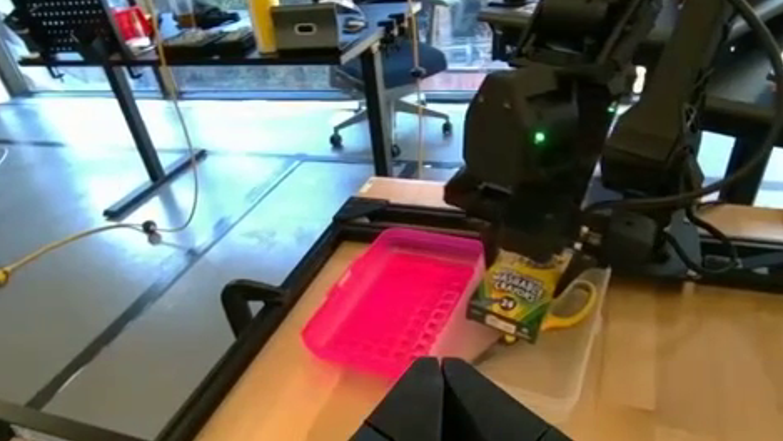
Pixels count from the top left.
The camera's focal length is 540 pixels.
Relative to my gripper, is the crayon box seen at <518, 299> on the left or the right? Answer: right
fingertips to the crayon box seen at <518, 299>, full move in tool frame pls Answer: right 108 mm; down 124 mm; forward 379 mm
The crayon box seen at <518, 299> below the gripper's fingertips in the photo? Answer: no
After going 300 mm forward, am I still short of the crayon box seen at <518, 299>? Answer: yes
